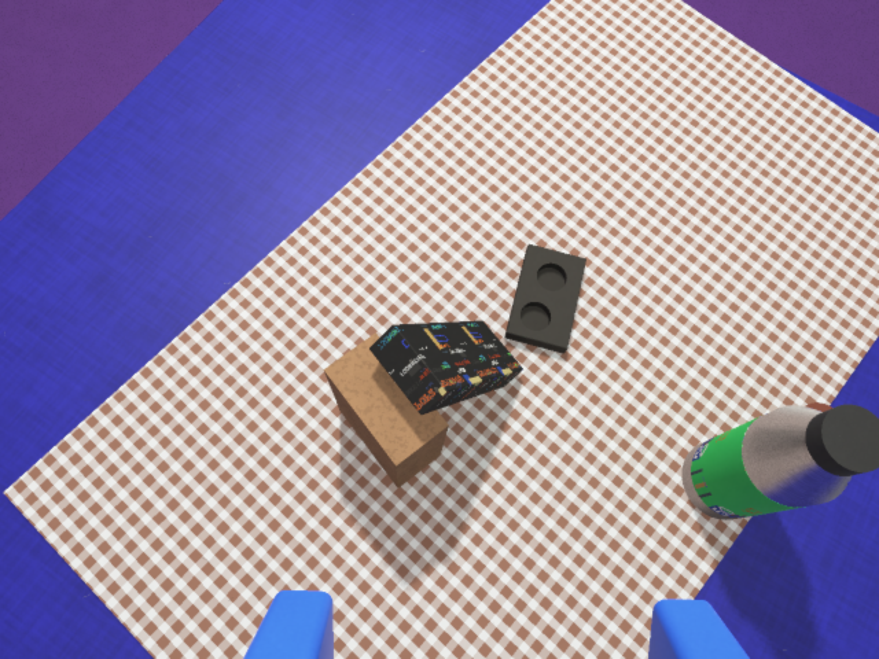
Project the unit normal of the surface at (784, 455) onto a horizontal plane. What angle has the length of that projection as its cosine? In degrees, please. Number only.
23

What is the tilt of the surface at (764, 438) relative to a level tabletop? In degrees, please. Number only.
67

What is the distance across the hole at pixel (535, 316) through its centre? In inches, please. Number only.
0.8

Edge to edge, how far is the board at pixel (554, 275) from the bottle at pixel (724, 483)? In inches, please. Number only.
3.9

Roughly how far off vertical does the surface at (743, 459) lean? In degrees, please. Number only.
0

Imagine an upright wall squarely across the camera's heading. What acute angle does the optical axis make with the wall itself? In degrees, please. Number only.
20

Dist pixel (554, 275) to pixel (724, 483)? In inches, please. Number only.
6.7

